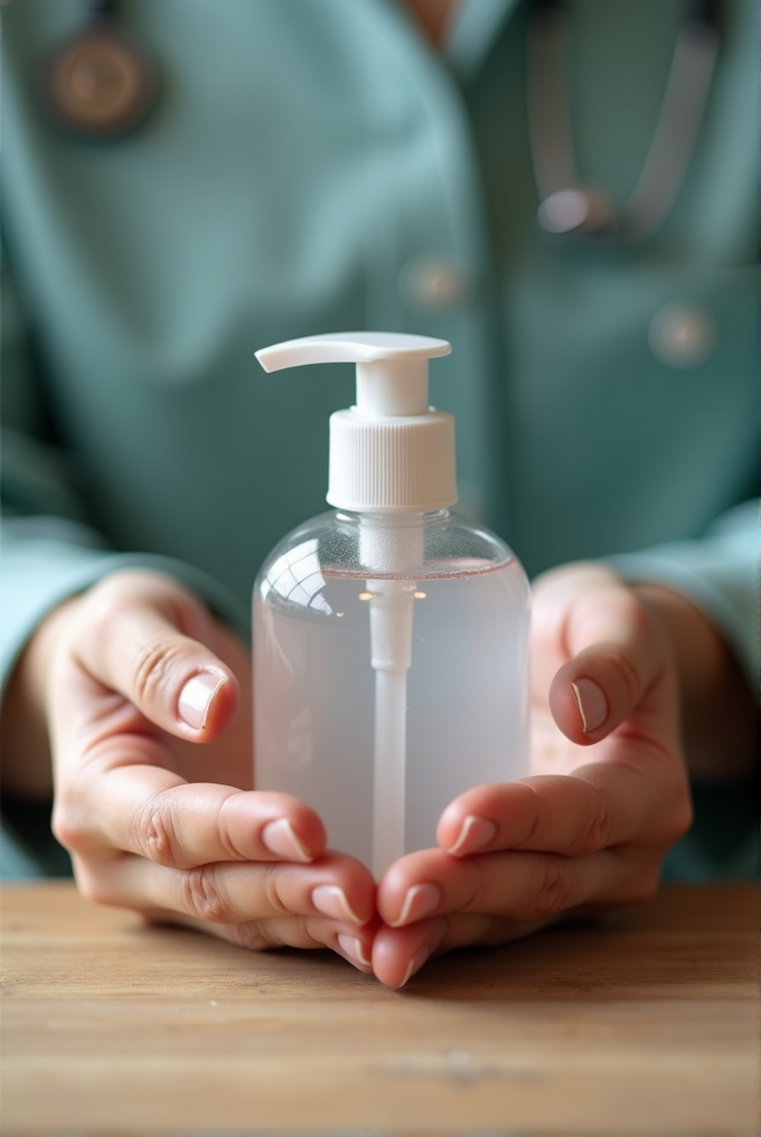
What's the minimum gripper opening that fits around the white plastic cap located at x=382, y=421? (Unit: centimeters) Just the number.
5.0
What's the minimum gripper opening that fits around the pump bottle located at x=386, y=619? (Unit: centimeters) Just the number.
7.0
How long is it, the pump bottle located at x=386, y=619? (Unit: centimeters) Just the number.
13.8
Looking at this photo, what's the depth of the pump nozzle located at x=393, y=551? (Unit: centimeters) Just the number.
45.5
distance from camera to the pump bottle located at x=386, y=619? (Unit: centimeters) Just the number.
45.1
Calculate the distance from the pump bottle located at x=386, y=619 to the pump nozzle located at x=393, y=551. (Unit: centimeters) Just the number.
1.8
